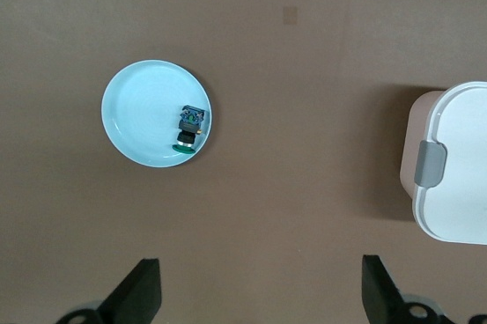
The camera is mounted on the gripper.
Gripper-frame vertical error to the component at (188, 127)? Tell me briefly.
=> Offset is 3.6 cm up.
In a straight line, how far is the grey clip at (431, 165) from the fingertips? Tell me briefly.
=> About 38.0 cm straight-line.
left or right of the jaws: the component at (188, 127)
Tell me briefly.
=> Hmm, left.
how far do the fingers have to go forward to get to the component at (188, 127)
Tell me briefly.
=> Still 41.7 cm.
